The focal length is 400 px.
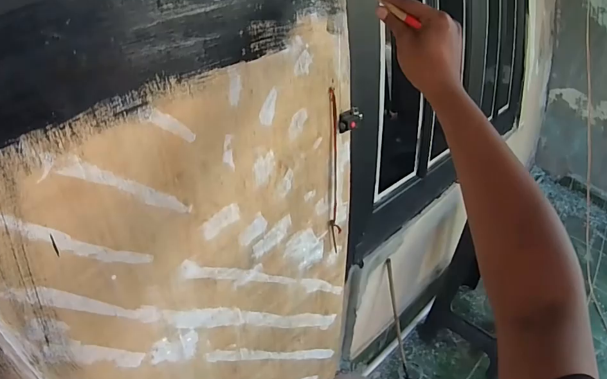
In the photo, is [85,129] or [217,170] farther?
[217,170]

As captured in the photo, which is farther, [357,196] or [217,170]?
[357,196]

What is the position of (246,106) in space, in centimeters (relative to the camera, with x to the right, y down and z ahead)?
(-7.1, -10.9, 50.5)

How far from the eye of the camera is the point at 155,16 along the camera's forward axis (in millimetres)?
370

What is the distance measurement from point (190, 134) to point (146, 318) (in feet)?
0.853

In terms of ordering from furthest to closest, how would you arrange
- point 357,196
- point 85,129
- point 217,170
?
point 357,196 → point 217,170 → point 85,129

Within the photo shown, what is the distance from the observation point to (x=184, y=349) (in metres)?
0.570

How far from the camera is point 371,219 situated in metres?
0.896

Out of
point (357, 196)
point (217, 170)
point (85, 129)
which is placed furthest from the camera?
point (357, 196)

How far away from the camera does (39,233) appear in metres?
0.345

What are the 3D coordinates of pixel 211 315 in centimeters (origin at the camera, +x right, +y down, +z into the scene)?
(-14.2, 19.7, 58.7)

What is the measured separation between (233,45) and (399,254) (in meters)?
0.746

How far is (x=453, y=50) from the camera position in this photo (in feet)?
1.337

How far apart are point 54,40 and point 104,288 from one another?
298 mm

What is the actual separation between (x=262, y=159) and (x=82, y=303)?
31.1cm

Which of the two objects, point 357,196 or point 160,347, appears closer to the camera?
point 160,347

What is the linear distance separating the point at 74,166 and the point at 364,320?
89.0cm

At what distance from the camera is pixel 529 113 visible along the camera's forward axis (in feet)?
6.228

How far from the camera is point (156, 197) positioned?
447 mm

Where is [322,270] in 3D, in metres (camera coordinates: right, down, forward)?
(0.039, 0.161, 0.789)

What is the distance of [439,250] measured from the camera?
4.317ft

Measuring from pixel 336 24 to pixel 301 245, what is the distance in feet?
1.251

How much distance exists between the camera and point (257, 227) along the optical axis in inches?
23.68
